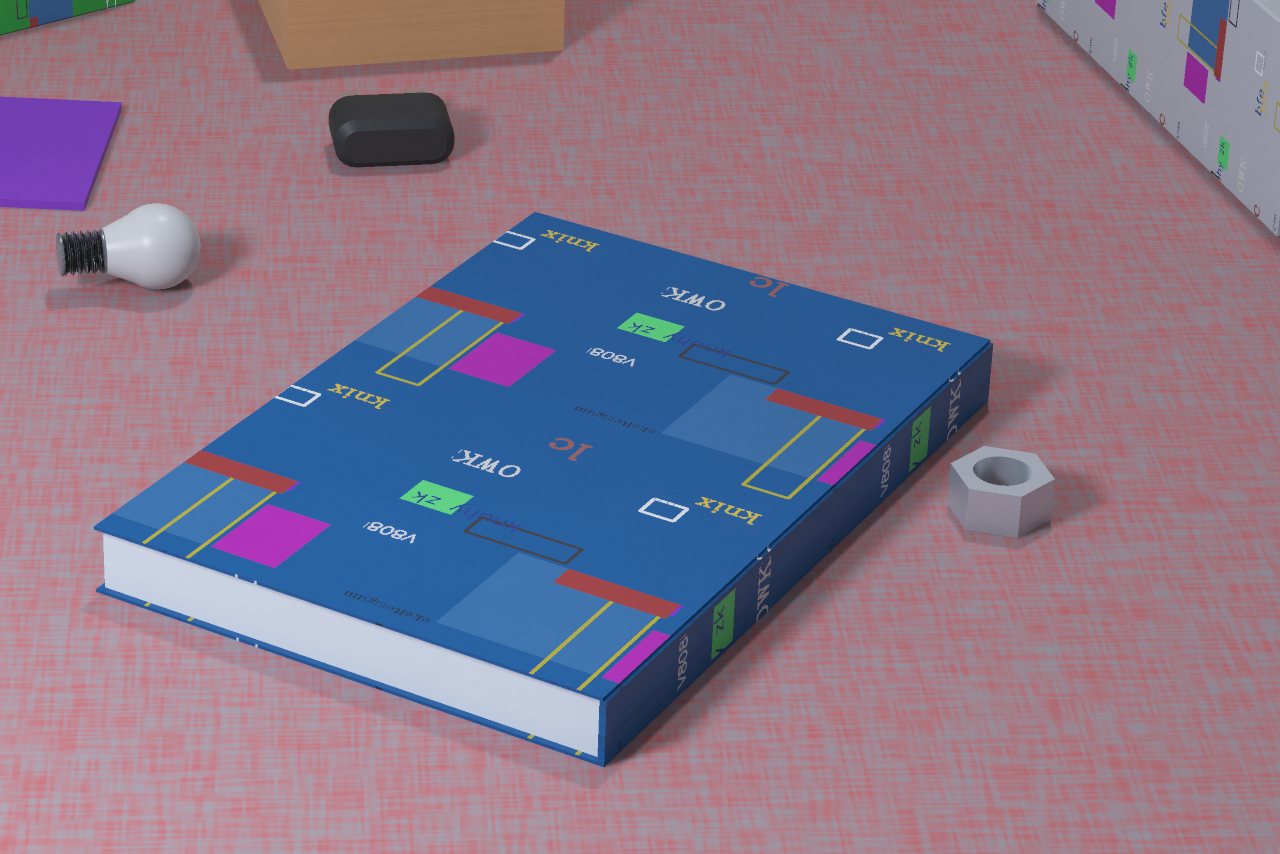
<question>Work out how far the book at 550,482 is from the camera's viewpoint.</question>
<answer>Approx. 1.070 m</answer>
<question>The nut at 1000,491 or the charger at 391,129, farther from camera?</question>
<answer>The charger</answer>
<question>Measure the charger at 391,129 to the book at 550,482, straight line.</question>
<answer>Approx. 0.247 m</answer>
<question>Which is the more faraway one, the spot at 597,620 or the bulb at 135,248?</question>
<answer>The bulb at 135,248</answer>
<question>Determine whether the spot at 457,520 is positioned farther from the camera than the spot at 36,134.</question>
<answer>No</answer>
